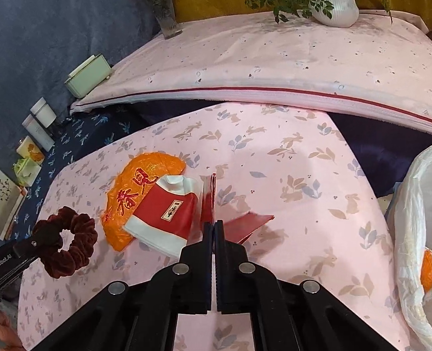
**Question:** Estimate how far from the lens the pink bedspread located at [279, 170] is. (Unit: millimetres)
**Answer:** 234 mm

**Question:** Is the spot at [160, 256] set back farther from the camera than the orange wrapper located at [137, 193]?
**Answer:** nope

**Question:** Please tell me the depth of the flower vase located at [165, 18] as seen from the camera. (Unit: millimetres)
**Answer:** 760 mm

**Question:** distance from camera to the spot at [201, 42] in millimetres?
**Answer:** 562 mm

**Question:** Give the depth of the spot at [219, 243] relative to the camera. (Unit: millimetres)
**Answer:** 99 mm

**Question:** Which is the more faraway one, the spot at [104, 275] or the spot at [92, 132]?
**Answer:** the spot at [92, 132]

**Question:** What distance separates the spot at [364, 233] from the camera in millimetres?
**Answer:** 154 mm

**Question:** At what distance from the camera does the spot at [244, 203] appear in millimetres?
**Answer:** 224 mm

